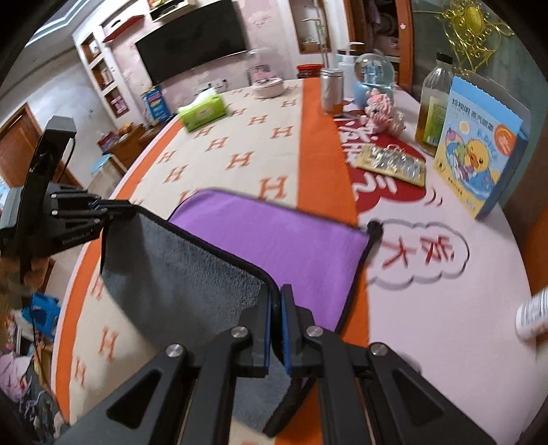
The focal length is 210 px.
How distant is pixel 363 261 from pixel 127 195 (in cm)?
50.1

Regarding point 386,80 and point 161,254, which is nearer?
point 161,254

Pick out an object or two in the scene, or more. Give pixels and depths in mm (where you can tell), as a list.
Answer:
- blue box (480, 147)
- pink toy (382, 113): 307 mm

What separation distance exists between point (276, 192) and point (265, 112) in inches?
12.39

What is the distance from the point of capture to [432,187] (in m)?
0.251

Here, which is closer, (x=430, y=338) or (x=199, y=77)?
(x=430, y=338)

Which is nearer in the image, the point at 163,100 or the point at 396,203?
the point at 396,203

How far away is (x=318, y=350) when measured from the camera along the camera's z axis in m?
0.072

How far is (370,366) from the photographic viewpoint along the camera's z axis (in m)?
0.060

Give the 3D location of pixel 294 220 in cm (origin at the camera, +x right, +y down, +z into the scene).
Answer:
(2.4, -1.7, 25.4)

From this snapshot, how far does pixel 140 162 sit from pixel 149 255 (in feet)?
1.538

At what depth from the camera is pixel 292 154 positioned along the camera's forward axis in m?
0.345

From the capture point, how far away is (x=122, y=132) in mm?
1726

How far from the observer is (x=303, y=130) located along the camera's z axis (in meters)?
0.386

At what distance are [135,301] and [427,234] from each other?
0.362 meters

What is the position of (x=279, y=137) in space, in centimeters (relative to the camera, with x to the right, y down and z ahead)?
(0.9, -19.3, 38.7)

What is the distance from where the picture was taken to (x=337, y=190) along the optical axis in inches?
10.96

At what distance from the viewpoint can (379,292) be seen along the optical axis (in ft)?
0.628
